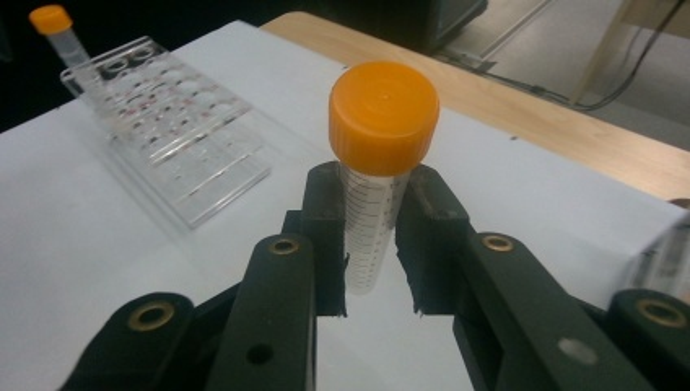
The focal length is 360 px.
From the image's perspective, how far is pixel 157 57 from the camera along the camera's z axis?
30.0 centimetres

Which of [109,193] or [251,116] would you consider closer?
[109,193]

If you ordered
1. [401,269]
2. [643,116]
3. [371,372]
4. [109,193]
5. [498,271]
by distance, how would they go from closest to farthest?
[498,271], [371,372], [401,269], [109,193], [643,116]

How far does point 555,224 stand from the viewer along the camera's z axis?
0.852ft

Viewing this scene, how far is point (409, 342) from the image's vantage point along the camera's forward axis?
0.21 metres

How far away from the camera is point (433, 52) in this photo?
64.67 inches

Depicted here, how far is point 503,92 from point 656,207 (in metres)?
0.19

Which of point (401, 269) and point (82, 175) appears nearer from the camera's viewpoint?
point (401, 269)

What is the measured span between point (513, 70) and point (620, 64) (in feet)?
1.29

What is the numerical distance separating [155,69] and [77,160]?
0.402 ft

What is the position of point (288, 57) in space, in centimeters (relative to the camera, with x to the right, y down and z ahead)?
(-6.7, -16.5, 42.4)

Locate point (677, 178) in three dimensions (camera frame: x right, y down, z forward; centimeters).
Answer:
(29.1, -1.5, 30.7)

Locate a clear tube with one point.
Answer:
(370,220)

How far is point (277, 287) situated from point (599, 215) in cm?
28.5

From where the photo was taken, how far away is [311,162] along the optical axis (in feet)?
1.02

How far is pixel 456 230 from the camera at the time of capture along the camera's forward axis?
7.6 cm

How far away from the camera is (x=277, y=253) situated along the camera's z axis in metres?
0.07

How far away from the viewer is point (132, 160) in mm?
323
